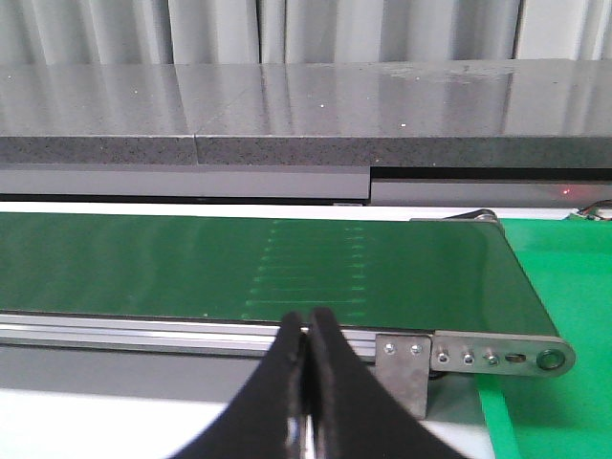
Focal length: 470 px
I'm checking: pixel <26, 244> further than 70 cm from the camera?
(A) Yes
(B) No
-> B
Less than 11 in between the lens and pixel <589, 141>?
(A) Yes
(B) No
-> B
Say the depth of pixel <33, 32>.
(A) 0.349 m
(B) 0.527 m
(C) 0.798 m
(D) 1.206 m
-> D
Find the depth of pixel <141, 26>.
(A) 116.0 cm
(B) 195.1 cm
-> A
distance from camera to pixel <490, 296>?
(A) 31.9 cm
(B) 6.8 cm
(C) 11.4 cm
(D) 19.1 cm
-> A
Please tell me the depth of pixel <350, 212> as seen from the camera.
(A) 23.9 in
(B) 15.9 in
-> A
